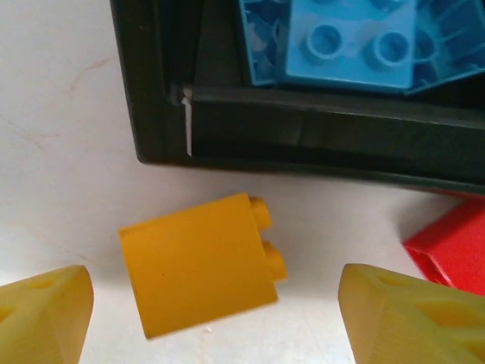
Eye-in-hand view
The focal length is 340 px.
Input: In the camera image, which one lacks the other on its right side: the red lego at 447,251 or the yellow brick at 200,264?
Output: the red lego
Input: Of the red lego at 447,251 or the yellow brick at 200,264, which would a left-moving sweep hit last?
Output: the yellow brick
